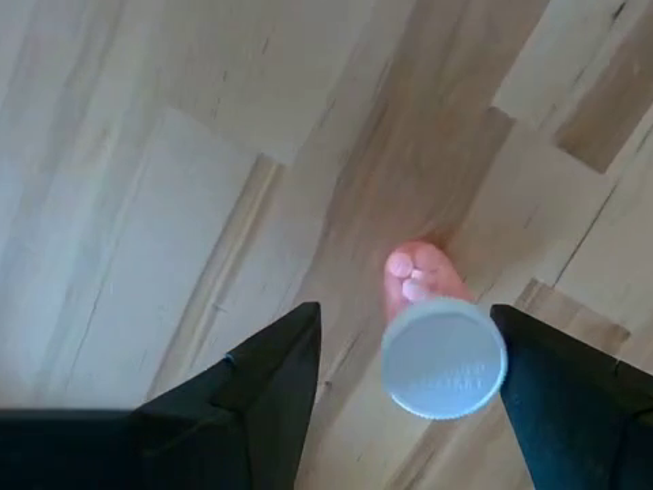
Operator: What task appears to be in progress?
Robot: Grasping or releasing a lidded container
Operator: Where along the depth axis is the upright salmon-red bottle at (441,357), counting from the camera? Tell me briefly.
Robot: About 9.0 cm from the camera.
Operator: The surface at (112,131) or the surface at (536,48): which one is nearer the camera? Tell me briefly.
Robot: The surface at (536,48), I think.
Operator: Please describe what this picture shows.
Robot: A view from above shows a small pinkish container with a round, pale lid on a light wooden surface, with dark gripper jaws on either side of it.
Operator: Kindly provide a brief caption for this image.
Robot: A gripper is poised around a small pink container with a pale lid.
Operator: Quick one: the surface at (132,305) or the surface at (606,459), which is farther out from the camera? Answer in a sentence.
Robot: The surface at (132,305) is the farther one.
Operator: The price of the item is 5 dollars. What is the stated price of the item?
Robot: The stated price is 5 dollars.
